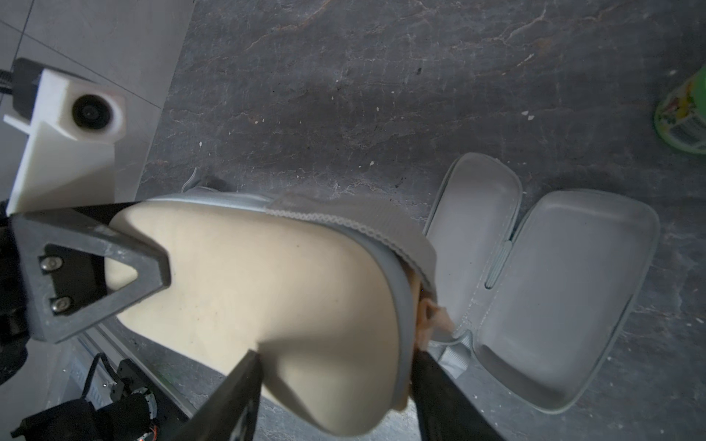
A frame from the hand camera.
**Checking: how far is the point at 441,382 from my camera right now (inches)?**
2.8

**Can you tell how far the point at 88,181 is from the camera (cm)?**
14.8

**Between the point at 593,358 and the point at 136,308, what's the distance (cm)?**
35.1

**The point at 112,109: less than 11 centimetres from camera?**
no

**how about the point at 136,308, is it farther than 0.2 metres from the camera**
no

